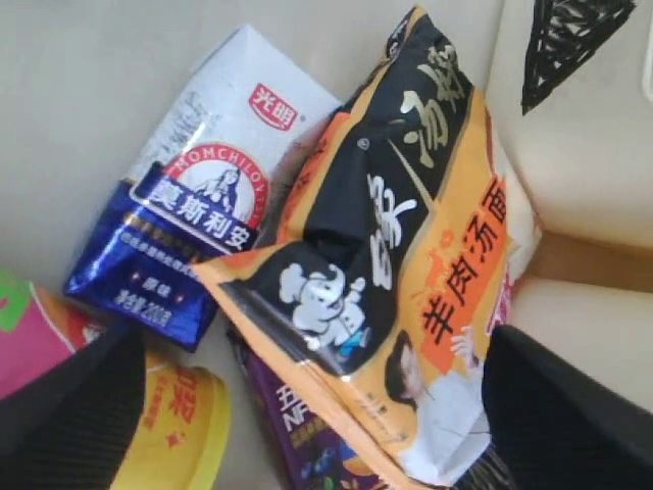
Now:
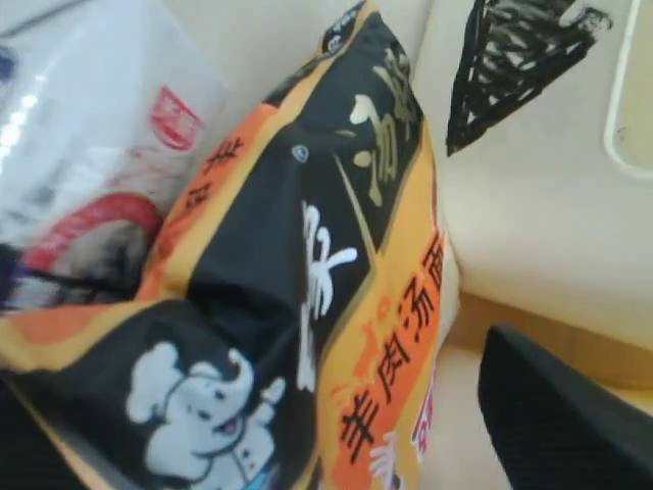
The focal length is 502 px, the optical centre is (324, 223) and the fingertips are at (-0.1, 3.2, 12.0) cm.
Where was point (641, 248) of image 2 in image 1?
out of view
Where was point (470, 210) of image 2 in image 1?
[542, 156]
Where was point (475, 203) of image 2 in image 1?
[546, 150]
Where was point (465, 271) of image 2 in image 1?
[540, 208]
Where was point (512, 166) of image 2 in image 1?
[572, 115]
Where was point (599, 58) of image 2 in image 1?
[638, 18]
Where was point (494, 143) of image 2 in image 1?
[559, 98]
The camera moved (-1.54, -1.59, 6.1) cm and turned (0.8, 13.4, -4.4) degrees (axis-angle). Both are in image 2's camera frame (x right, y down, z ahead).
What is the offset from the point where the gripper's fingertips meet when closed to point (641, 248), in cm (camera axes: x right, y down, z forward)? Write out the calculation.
Match in image 1: out of view, so can't triangulate
Depth ≈ 14.5 cm
Right of the camera ≈ 9.0 cm
Down from the camera ≈ 0.7 cm
From the fingertips = (right, down, depth) - fingertips = (9.0, 0.7, 14.5) - (-0.1, 3.2, 12.0) = (9.1, -2.5, 2.5) cm
Would the fingertips close on that exact spot? no
